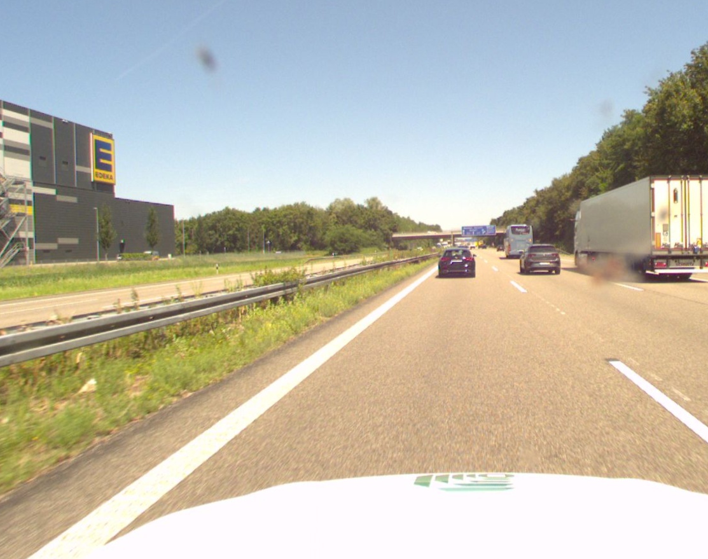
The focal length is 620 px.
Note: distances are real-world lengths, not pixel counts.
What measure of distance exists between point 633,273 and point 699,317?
44.9 feet

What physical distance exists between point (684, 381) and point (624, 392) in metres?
0.94

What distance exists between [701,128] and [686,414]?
44.1 m

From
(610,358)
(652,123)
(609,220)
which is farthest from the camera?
(652,123)

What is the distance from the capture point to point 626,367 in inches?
282

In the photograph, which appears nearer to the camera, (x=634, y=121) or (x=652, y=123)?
(x=652, y=123)

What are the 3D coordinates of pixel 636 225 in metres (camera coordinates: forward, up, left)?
(23.22, 2.09, -11.21)

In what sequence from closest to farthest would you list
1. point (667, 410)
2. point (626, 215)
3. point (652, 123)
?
point (667, 410) < point (626, 215) < point (652, 123)

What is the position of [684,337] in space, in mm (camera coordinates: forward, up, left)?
(9197, -937, -5205)

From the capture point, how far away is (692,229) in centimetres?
2023

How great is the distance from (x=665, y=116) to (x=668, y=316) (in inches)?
1585

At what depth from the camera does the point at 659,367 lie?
7050 mm

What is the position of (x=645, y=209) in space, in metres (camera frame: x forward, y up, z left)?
(21.85, 2.56, -10.94)

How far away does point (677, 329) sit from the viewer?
396 inches

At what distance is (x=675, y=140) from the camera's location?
42772 millimetres

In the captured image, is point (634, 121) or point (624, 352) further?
point (634, 121)

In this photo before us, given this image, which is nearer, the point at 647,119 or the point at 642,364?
the point at 642,364

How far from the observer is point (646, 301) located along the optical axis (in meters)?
14.8

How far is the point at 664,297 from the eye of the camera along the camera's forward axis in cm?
1596

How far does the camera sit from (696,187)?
791 inches

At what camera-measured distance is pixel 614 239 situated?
26.8 m

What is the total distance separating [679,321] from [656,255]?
11.2 metres

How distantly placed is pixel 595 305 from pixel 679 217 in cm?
837
